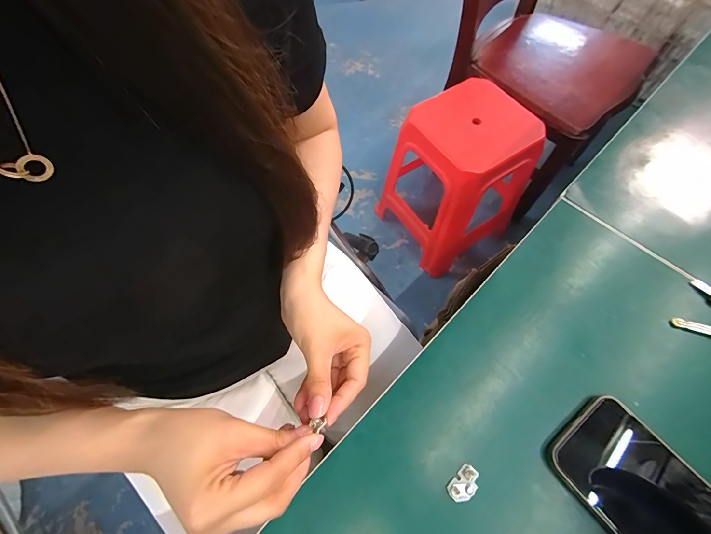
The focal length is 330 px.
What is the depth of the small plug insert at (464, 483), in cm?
24.6
